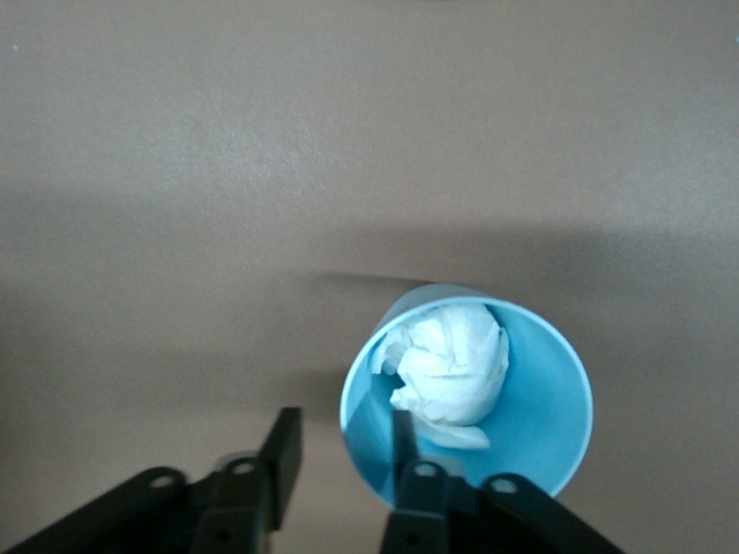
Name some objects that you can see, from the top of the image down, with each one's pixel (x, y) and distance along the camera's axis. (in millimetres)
crumpled white tissue: [450, 360]; 181 mm
blue plastic cup: [538, 429]; 158 mm

